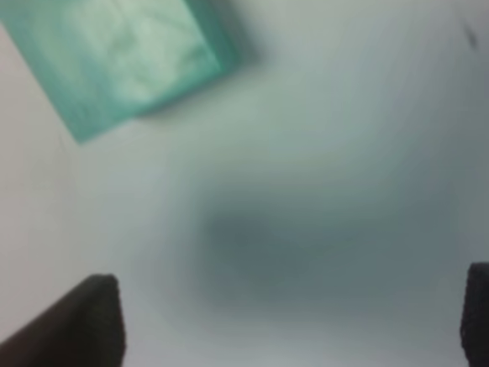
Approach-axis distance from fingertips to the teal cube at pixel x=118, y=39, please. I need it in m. 0.035
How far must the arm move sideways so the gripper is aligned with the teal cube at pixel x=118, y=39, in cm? left 4.0
